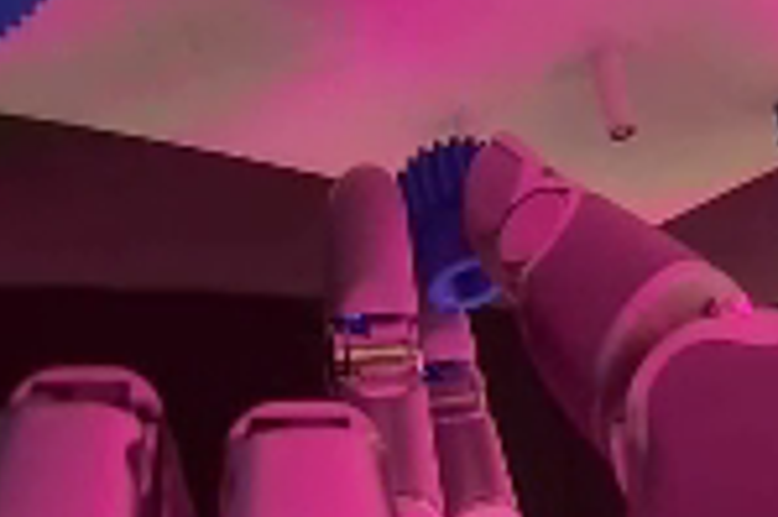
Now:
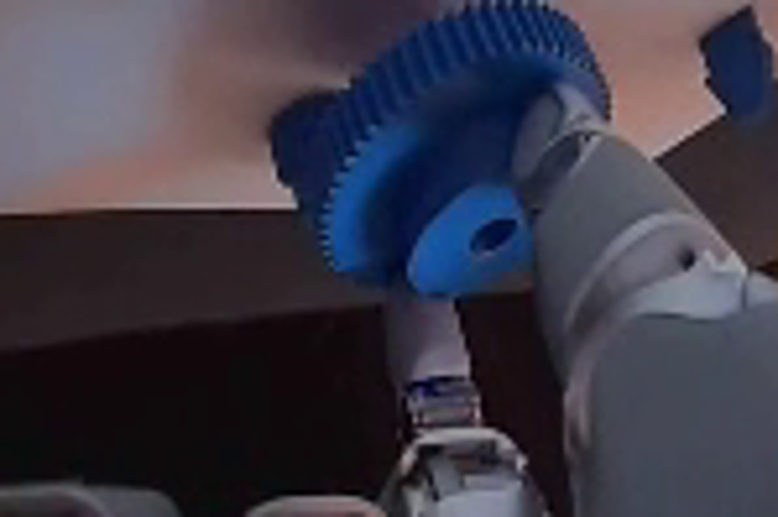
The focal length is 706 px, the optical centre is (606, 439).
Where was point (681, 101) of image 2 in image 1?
[746, 155]
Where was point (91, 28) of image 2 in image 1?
out of view
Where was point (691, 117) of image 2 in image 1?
[748, 173]
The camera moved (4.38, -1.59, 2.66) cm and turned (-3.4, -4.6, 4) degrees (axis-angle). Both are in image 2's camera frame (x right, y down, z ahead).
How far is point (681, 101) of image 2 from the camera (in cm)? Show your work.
Same point in image 1: (746, 155)
Lens distortion: too large to triangulate
Estimated depth: about 23.1 cm
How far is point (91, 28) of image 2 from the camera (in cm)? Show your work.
Same point in image 1: out of view, so can't triangulate
Estimated depth: about 9.3 cm
